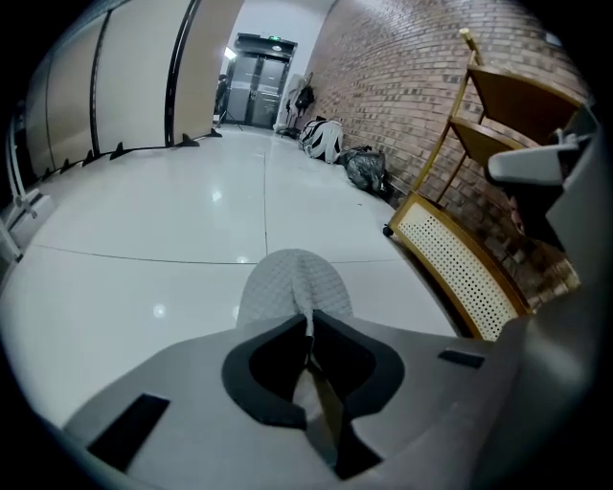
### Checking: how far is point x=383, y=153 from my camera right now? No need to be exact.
Somewhere near 769 millimetres.

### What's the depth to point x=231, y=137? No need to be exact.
It's about 1397 millimetres away.

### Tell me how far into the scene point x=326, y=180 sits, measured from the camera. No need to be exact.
824 millimetres from the camera.

